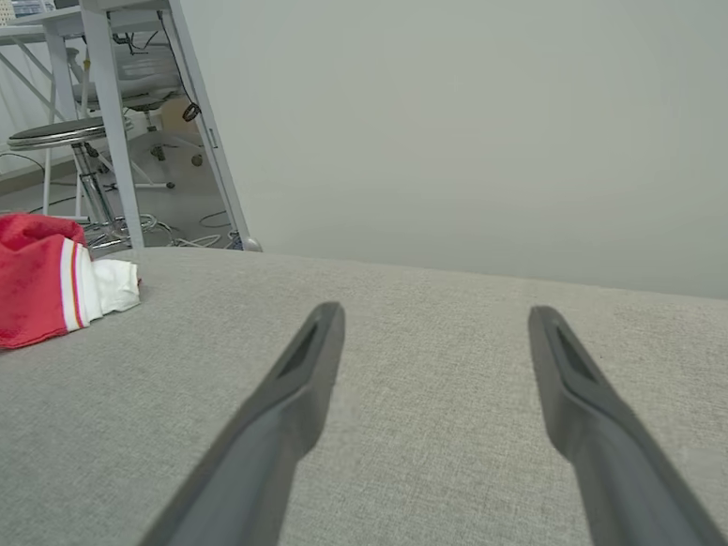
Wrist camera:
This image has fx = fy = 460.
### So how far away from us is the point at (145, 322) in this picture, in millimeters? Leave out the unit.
437

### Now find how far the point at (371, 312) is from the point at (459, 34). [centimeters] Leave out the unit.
37.4

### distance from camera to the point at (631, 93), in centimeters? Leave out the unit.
46.9

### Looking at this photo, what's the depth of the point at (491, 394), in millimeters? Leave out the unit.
280

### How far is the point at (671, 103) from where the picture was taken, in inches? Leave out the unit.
17.8

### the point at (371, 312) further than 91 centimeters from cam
No

